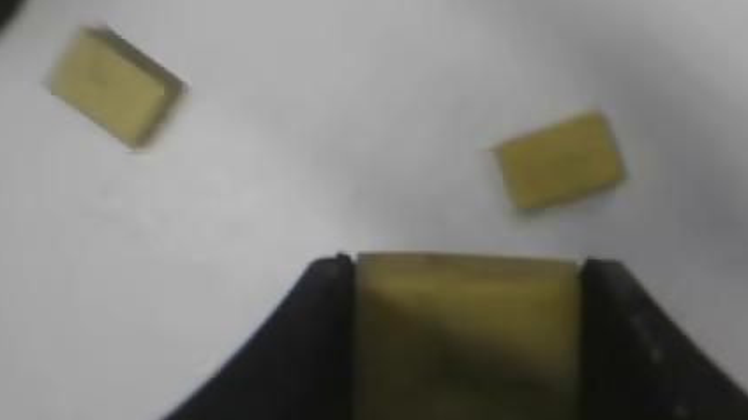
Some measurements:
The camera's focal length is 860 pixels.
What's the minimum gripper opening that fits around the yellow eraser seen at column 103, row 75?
Approx. 3.3 cm
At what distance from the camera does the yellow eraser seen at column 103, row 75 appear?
Approx. 25.0 cm
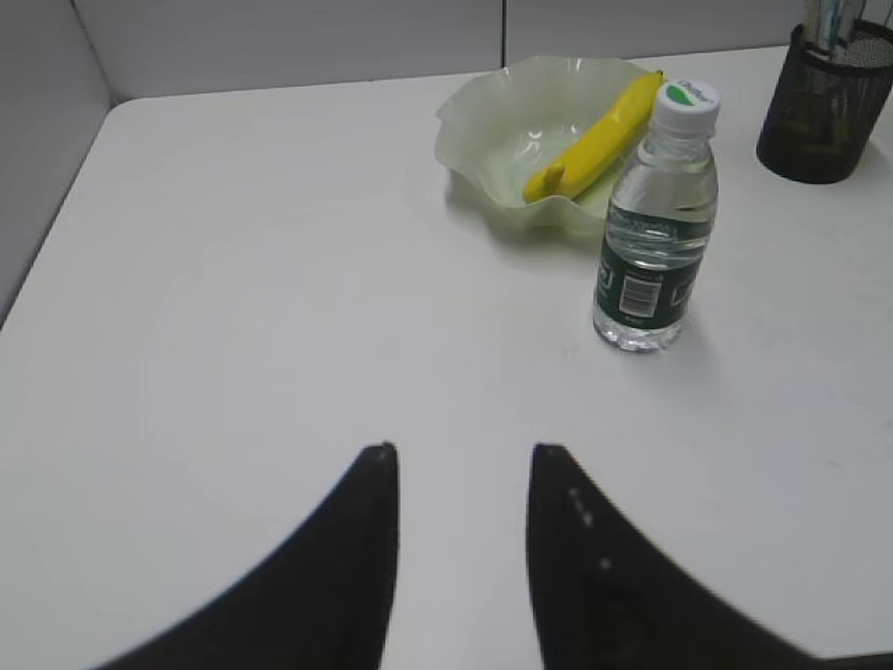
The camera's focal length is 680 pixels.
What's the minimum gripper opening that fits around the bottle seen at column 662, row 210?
Approx. 5.6 cm
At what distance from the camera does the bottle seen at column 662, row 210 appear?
Approx. 36.5 cm
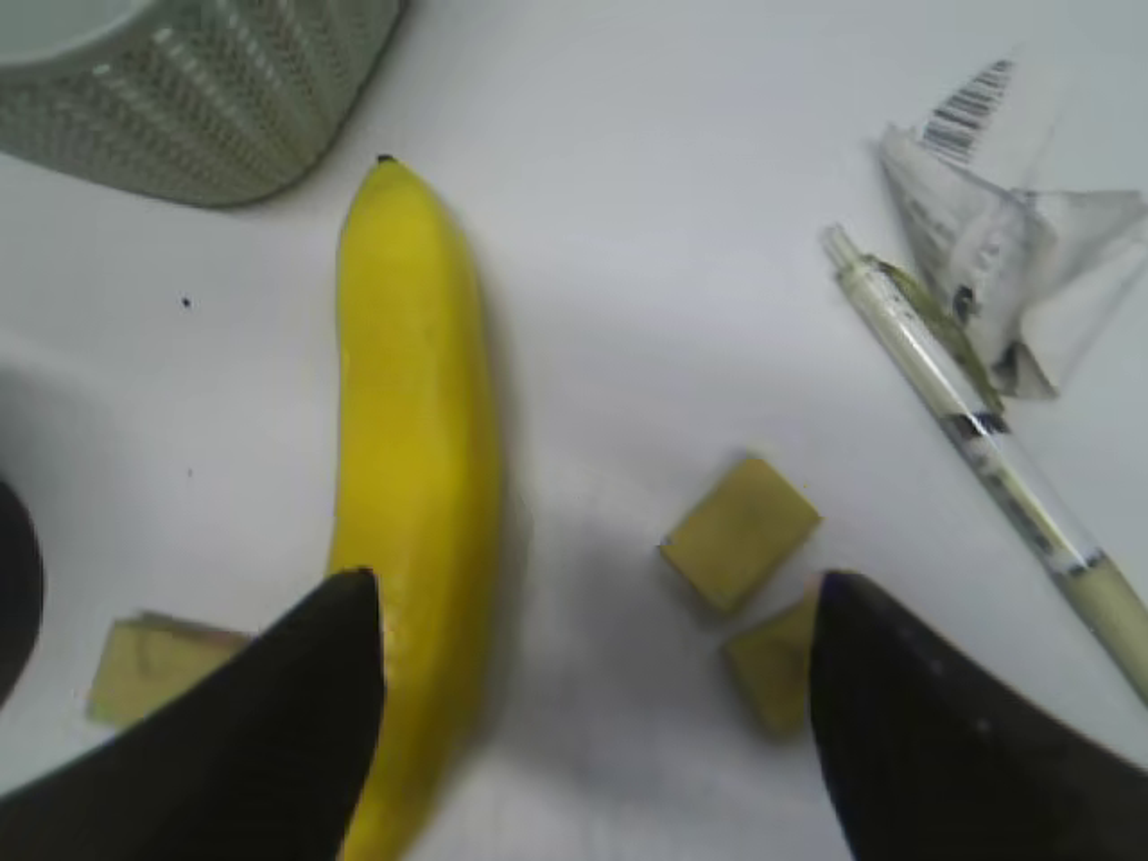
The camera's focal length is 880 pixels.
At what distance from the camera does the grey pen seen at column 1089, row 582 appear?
Approx. 19.8 cm
